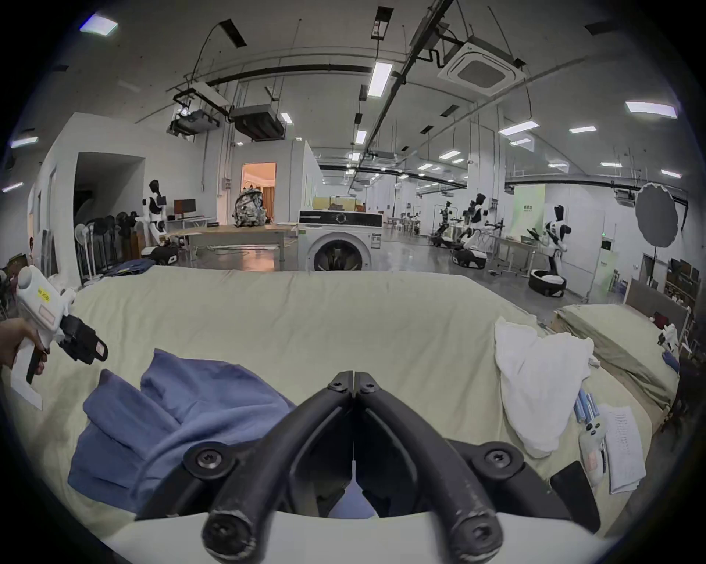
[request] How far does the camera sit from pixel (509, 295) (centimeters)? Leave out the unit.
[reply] 248
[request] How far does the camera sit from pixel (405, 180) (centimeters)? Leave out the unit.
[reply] 686
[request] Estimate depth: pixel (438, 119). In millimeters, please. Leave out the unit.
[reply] 6158
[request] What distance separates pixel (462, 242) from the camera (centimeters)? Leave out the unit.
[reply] 407
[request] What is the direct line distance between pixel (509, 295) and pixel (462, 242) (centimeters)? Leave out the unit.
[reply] 190
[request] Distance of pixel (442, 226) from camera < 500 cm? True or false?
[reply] false
